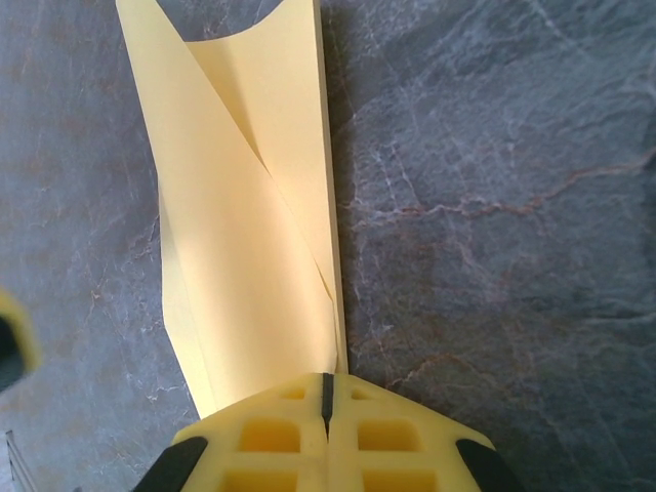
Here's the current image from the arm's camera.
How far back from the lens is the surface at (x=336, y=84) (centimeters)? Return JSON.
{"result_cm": 8.4}
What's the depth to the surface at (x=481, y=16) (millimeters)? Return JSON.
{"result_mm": 63}
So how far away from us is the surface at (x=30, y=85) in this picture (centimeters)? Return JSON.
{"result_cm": 25.6}
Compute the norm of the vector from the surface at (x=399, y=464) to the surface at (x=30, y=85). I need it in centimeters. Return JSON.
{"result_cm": 31.4}
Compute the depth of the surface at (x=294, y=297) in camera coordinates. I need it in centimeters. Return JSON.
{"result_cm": 10.0}
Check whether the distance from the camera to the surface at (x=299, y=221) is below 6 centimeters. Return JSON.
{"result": false}
